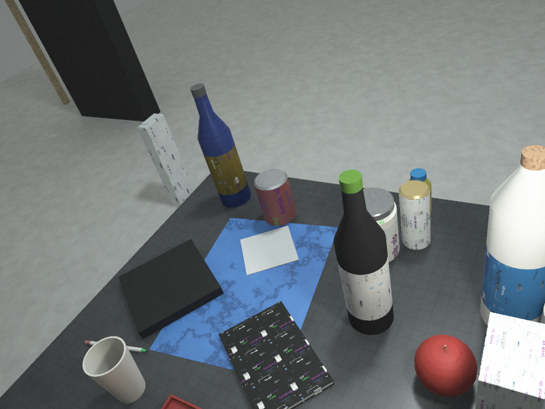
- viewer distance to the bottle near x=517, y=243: 58 centimeters
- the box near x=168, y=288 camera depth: 91 centimeters
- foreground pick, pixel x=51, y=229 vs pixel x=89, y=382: pixel x=89, y=382
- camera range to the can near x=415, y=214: 81 centimeters
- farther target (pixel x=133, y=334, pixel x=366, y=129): pixel x=366, y=129
